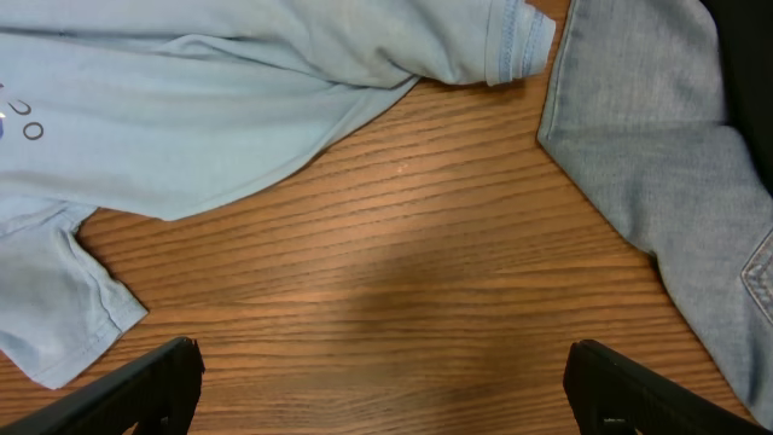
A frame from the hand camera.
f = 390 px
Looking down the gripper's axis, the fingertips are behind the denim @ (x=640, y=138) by 18 centimetres.
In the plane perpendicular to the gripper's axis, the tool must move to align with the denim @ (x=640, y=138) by 17 centimetres right and 1 centimetre up.
